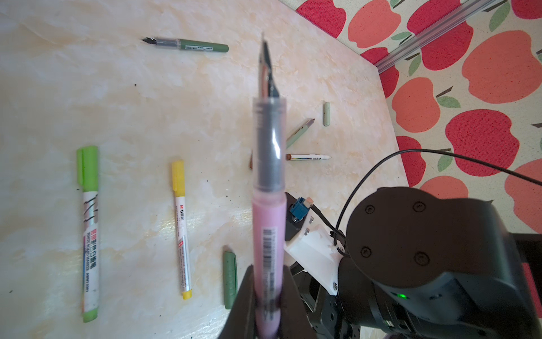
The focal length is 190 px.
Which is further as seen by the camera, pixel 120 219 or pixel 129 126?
pixel 129 126

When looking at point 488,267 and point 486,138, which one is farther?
point 486,138

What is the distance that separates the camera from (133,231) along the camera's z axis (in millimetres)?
192

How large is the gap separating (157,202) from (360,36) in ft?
2.47

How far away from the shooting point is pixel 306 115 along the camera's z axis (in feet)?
1.32

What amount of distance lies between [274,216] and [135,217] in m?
0.20

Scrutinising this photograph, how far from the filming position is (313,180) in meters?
0.37

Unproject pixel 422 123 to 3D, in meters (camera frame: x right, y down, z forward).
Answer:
(0.550, -0.141, 0.671)

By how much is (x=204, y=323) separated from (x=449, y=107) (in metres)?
0.85

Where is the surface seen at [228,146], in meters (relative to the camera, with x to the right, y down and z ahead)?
(-0.056, -0.026, 0.277)

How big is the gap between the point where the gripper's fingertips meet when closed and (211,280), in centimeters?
16.2

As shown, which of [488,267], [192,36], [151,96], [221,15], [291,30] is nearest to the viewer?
[488,267]

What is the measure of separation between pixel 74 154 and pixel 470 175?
2.922 feet

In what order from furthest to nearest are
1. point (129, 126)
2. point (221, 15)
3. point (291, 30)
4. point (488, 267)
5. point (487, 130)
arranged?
point (487, 130)
point (291, 30)
point (221, 15)
point (129, 126)
point (488, 267)

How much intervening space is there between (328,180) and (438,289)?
310 millimetres

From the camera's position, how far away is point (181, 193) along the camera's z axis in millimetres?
218

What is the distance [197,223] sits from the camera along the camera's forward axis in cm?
22.9

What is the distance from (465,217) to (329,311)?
0.13 metres

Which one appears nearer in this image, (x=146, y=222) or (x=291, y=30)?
(x=146, y=222)

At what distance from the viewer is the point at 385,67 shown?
75.8 centimetres

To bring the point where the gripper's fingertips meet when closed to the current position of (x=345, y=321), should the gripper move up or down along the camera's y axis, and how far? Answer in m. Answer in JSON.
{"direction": "down", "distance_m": 0.089}

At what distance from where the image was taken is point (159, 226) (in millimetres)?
206

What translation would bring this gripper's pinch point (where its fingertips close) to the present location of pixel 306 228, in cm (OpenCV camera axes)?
(3.9, 0.6, 9.0)

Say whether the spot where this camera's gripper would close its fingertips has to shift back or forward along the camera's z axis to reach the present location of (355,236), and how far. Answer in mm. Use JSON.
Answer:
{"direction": "forward", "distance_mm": 31}

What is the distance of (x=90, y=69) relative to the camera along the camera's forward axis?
202 mm

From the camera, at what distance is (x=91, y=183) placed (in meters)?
0.17

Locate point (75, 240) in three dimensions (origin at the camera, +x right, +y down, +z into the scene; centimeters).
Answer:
(-16.8, 6.1, 16.7)
